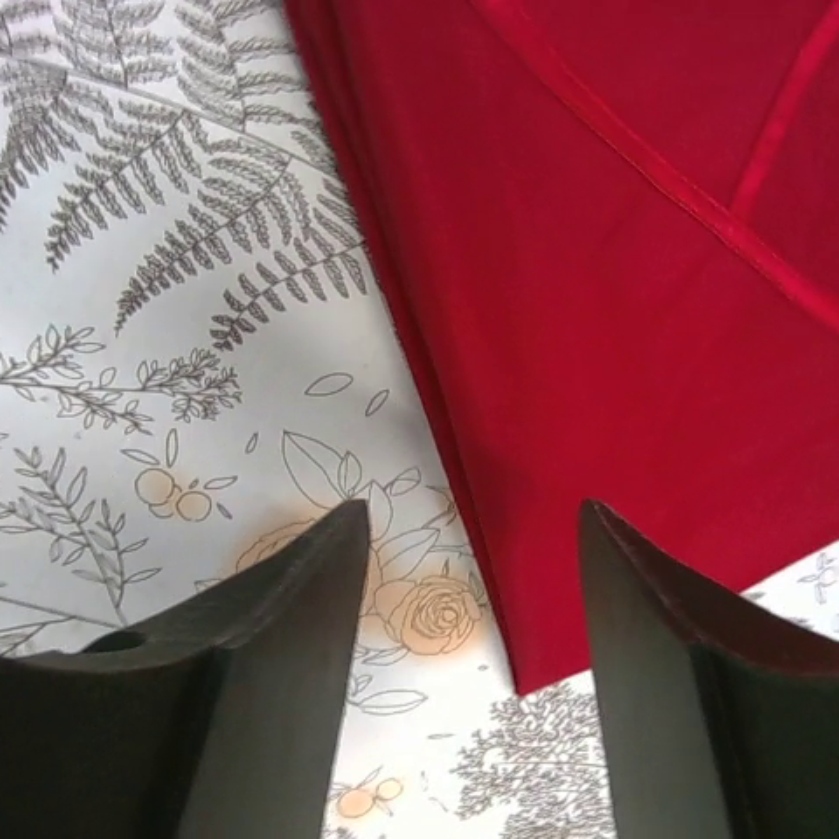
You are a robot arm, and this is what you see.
How far off is the red napkin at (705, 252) from the hand's fingertips?
A. 67 mm
B. 112 mm
=> B
